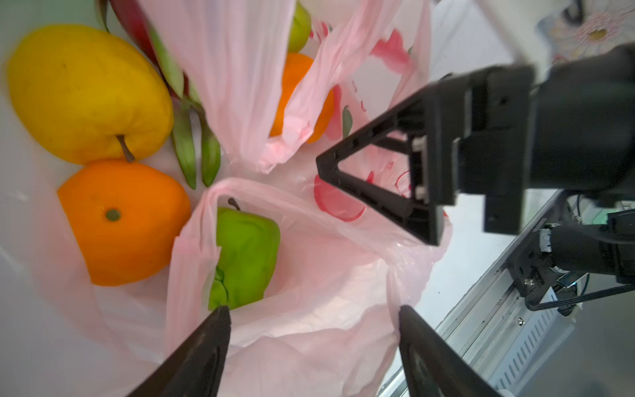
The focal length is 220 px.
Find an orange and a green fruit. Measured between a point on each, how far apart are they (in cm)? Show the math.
Orange: pixel (126, 205), depth: about 13.4 cm
Green fruit: pixel (248, 235), depth: about 14.4 cm
Gap across the image: about 7.2 cm
Depth gap = 14.4 - 13.4 = 1.0 cm
Distance = sqrt(gap across the image^2 + depth gap^2) = sqrt(7.2^2 + 1.0^2) = 7.3 cm
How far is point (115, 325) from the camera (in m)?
0.16
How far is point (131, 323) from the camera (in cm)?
16.2
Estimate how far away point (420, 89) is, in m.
0.09
